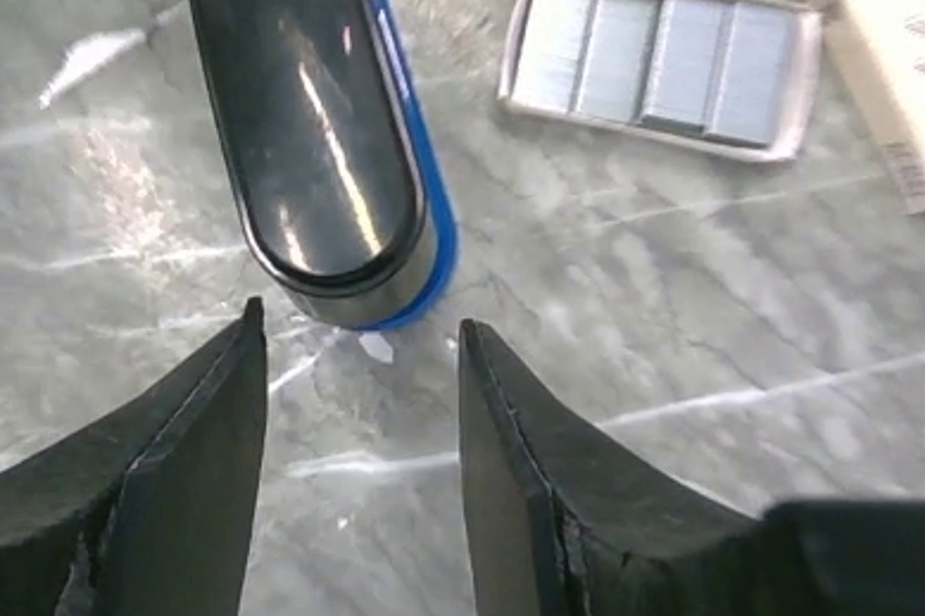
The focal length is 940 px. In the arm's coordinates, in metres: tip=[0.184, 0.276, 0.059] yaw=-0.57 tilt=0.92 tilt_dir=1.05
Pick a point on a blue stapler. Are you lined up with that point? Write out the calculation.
Blue stapler: pixel (343, 208)
Where the gripper would land if lowered straight down: (382, 325)
Error right in the image ≈ 0.000 m
Error up in the image ≈ 0.021 m
Image right, in the arm's axes = (cos(yaw), sin(yaw)) = (cos(-0.57), sin(-0.57)) = (0.842, -0.540)
Image up, in the arm's axes = (-sin(yaw), cos(yaw)) = (0.540, 0.842)
Move = error right × image right + error up × image up = 0.000 × (0.842, -0.540) + 0.021 × (0.540, 0.842) = (0.011, 0.018) m
New position = tip + move = (0.184, 0.276) + (0.011, 0.018) = (0.195, 0.294) m
Length of the move = √(0.011² + 0.018²) = 0.021 m
Lined up (within 0.02 m)? 0.021 ≥ 0.02, so no
